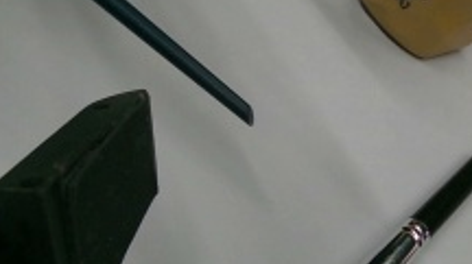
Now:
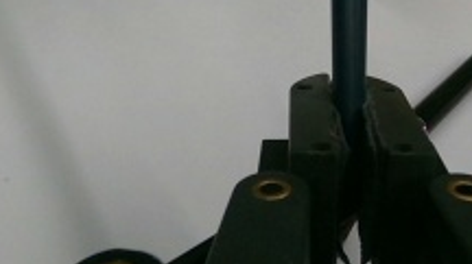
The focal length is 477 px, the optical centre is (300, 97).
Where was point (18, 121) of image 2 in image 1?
hidden
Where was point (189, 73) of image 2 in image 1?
[211, 168]
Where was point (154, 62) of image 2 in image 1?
[180, 156]
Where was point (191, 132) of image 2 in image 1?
[211, 229]
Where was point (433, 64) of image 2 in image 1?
[438, 161]
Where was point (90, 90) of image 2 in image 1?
hidden
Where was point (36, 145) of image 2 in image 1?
hidden
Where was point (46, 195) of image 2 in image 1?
out of view
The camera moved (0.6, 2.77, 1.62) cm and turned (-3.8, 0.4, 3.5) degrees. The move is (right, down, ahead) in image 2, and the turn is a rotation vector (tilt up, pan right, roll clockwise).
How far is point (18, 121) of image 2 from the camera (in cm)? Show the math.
In image 1: hidden, so can't triangulate
Depth by eye ~ 14.8 cm
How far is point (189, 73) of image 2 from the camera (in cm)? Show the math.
In image 1: (211, 168)
Lens distortion: small
Corrected for the turn = (211, 168) rotated by (3.8, -0.4, -3.5) degrees = (212, 141)
Shift in y = 141 - 73 = 68 px
Pixels from centre = 141 - 97 = 44 px
Depth = (focal length * move down - pixels from centre * move ahead) / shift = (477 * 2.77 - 44 * 1.62) / 68 = (1321.29 - 71.28) / 68 = 1250.01 / 68 = 18.4 cm
